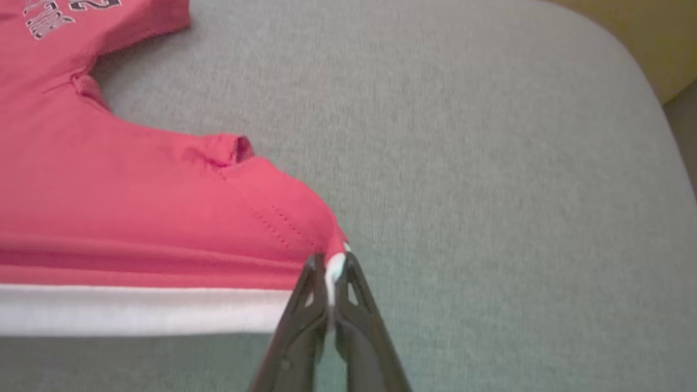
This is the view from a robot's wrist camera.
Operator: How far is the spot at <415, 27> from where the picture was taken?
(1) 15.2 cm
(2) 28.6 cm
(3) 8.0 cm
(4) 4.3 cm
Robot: (2) 28.6 cm
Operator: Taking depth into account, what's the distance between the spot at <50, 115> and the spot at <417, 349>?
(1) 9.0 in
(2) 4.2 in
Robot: (1) 9.0 in
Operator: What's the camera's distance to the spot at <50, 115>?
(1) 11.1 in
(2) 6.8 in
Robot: (2) 6.8 in
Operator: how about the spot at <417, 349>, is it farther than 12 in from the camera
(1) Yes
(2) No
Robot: (2) No
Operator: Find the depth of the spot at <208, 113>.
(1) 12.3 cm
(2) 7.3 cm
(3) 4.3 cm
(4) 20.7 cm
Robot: (4) 20.7 cm
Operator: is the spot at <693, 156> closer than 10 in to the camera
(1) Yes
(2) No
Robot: (2) No
